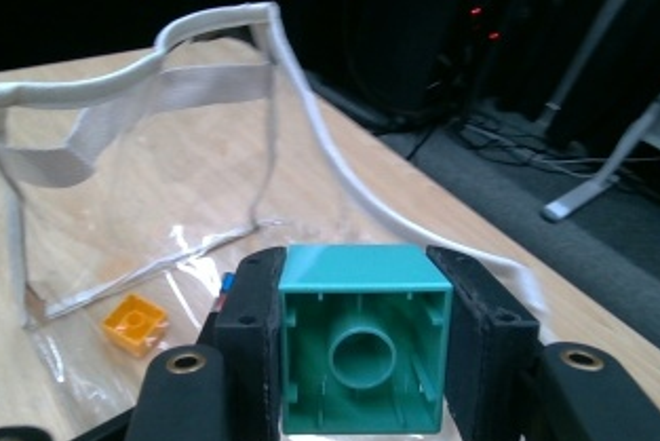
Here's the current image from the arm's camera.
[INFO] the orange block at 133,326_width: 3.6 cm
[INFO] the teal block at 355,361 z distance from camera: 9.0 cm
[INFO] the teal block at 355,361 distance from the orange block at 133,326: 26.5 cm
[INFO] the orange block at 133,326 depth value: 31.7 cm
